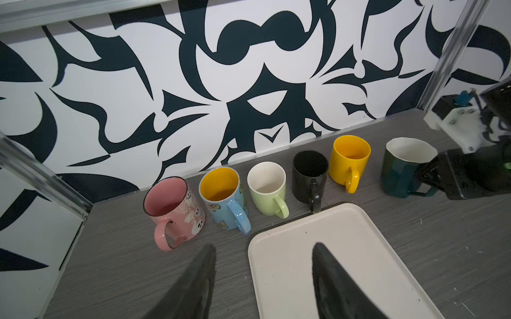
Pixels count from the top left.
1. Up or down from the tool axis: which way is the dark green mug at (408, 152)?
It's down.
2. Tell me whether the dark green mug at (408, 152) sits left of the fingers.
no
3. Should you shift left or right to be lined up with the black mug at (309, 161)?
From what I can see, right.
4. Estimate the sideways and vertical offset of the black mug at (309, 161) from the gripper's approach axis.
The gripper should go 12.2 centimetres to the right and 12.8 centimetres down.
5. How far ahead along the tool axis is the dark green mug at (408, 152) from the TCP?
About 28.9 centimetres.
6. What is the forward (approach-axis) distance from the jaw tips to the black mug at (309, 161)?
The black mug at (309, 161): 32.2 centimetres.
